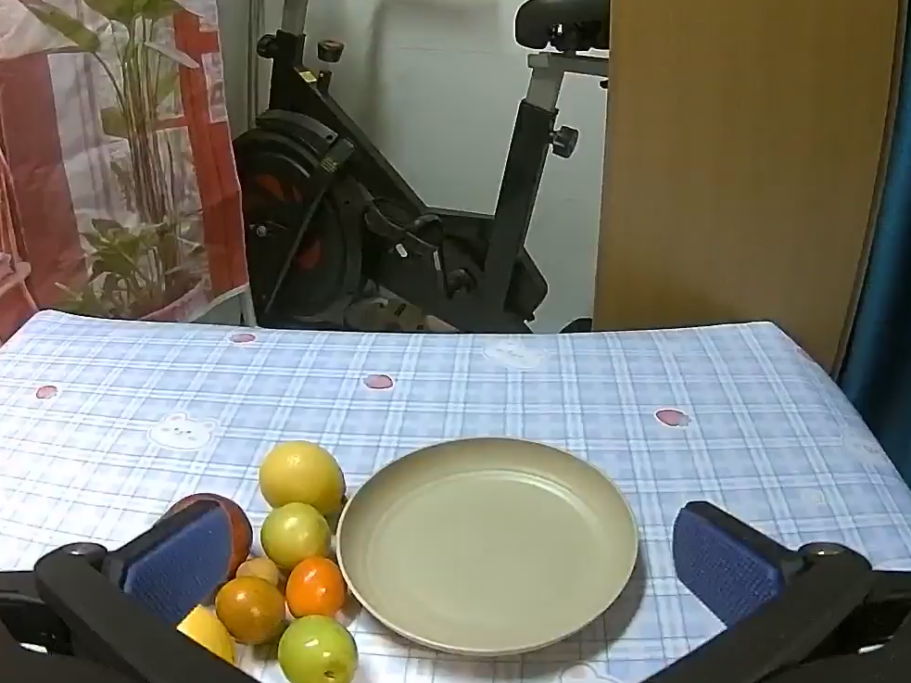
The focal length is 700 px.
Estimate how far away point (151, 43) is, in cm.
112.9
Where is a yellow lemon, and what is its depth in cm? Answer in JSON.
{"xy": [296, 472], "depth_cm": 46.3}
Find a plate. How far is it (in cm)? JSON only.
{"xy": [481, 543], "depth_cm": 46.0}
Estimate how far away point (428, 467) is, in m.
0.509
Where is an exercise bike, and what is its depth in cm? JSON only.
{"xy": [337, 225], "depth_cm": 144.7}
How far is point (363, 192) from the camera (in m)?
1.403
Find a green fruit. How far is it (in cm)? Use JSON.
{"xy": [316, 651], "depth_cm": 34.9}
